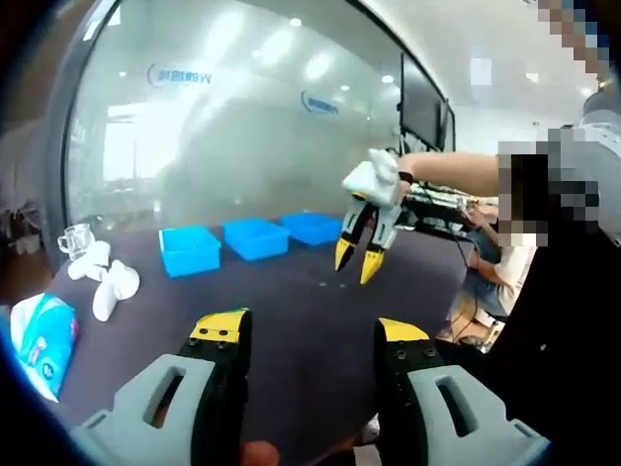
Give me the depth of the spot at pixel (212,244).
=> 36.2 cm.
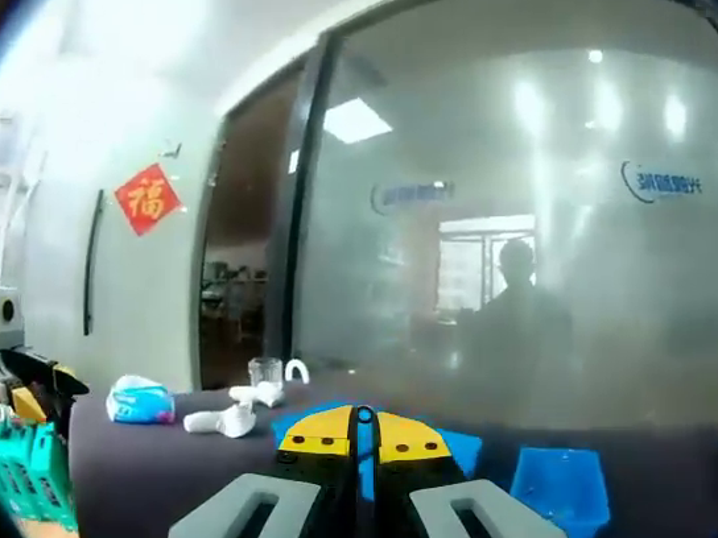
Give me the depth of the spot at pixel (164,356).
=> 130.0 cm.
